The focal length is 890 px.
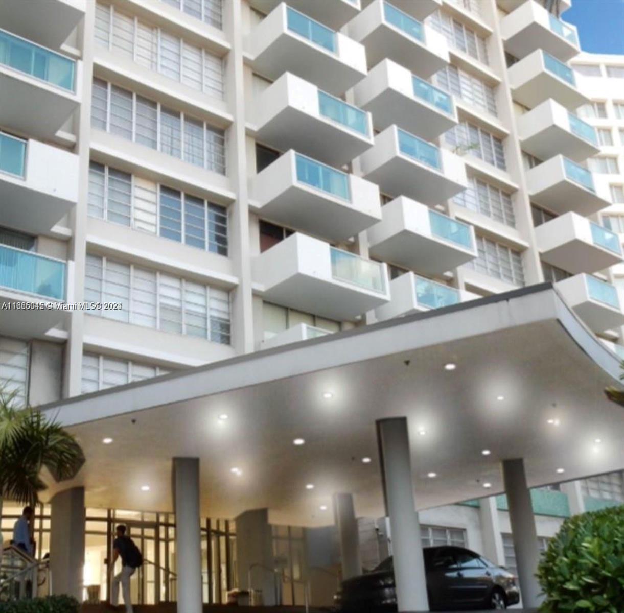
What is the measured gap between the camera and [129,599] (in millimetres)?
18984

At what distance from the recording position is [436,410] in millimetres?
18391

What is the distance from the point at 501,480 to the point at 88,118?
54.3 feet

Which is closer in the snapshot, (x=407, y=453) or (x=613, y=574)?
(x=613, y=574)

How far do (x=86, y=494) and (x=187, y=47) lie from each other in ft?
54.4

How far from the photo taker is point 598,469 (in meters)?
26.0

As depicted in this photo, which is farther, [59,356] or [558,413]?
[59,356]

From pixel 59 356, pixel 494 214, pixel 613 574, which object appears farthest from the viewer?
pixel 494 214

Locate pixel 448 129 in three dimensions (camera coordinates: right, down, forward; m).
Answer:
(5.85, -7.57, 38.03)

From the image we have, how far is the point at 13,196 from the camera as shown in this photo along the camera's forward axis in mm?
23734

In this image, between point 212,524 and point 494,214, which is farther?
point 494,214

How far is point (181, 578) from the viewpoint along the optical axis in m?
19.0

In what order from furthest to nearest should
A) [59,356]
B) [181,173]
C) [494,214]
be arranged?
1. [494,214]
2. [181,173]
3. [59,356]

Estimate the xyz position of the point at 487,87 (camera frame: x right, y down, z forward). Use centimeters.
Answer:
(867, -1083, 4391)

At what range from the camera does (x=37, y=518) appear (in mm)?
23594

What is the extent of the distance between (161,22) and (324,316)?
11632mm

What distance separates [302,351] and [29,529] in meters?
7.74

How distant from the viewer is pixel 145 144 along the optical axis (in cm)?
2886

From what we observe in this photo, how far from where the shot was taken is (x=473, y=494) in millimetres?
28672

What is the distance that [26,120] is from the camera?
25516 millimetres

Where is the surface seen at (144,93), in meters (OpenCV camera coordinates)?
(-5.51, -6.99, 29.25)

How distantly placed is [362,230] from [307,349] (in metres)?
17.8

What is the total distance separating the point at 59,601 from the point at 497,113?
34.5 m
